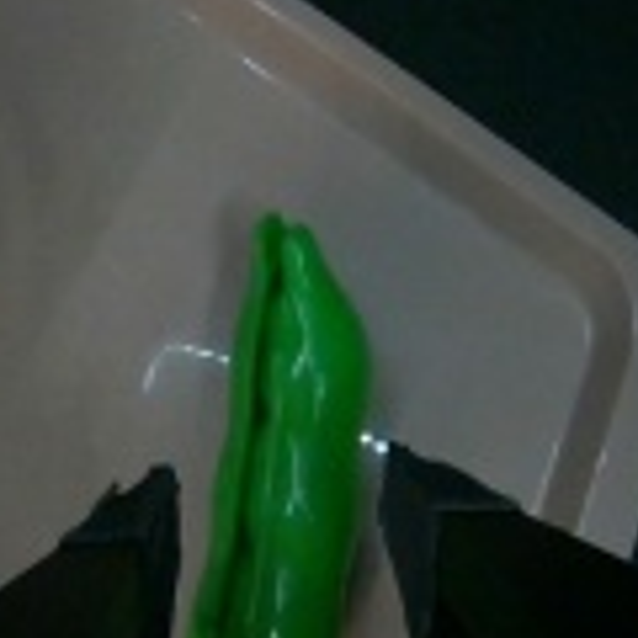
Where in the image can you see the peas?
[279,507]

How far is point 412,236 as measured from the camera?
223 millimetres

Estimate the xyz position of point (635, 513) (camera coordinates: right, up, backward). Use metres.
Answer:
(0.074, -0.035, -0.201)

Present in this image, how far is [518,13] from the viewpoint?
0.238 m

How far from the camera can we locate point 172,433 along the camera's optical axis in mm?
214

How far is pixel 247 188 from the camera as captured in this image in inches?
8.94

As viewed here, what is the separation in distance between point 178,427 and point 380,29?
10.1 centimetres

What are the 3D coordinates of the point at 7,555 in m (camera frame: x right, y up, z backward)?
(-0.082, -0.047, -0.211)

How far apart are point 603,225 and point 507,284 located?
2.5 centimetres

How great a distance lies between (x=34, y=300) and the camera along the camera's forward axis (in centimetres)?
22.4

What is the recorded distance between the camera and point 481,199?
0.220 m

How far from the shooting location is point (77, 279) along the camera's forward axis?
0.737ft

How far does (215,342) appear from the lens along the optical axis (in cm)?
21.9

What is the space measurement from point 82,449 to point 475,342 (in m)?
0.104

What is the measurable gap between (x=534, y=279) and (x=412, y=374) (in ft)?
0.119
